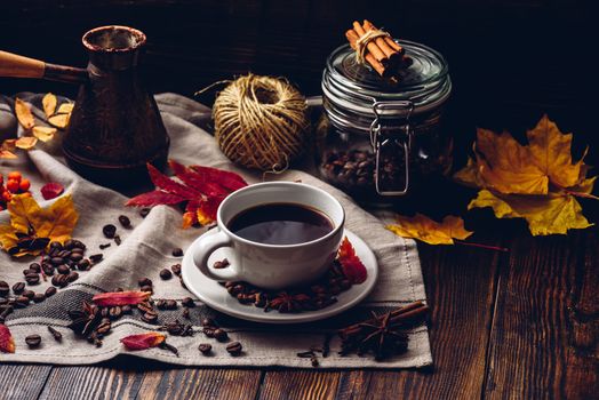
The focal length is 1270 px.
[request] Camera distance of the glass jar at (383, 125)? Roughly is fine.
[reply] roughly 107 centimeters
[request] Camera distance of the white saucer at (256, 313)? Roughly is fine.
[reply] roughly 95 centimeters
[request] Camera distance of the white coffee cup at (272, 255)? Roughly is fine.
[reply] roughly 94 centimeters
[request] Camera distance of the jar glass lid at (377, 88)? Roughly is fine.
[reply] roughly 107 centimeters
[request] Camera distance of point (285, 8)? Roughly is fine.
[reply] roughly 121 centimeters
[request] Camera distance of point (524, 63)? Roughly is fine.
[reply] roughly 118 centimeters
